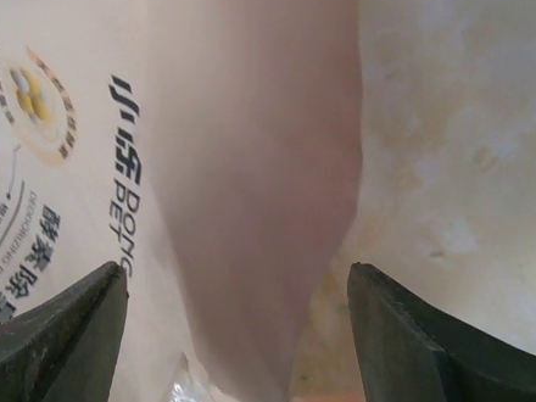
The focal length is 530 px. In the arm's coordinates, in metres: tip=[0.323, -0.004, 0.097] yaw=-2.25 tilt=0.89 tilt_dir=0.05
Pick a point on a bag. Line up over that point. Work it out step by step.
Bag: pixel (116, 85)
Spot straight below the gripper: (376, 211)
Error right in the image ≈ -0.035 m
Error up in the image ≈ 0.051 m
Image right, in the arm's axes = (cos(yaw), sin(yaw)) = (cos(-2.25), sin(-2.25)) = (-0.628, -0.778)
Image up, in the arm's axes = (-sin(yaw), cos(yaw)) = (0.778, -0.628)
Move = error right × image right + error up × image up = -0.035 × (-0.628, -0.778) + 0.051 × (0.778, -0.628) = (0.062, -0.005) m
Target = tip + move = (0.323, -0.004) + (0.062, -0.005) = (0.385, -0.009) m
Length of the move = √(0.062² + (-0.005)²) = 0.062 m
Lined up already (within 0.02 m)? 0.062 ≥ 0.02, so no
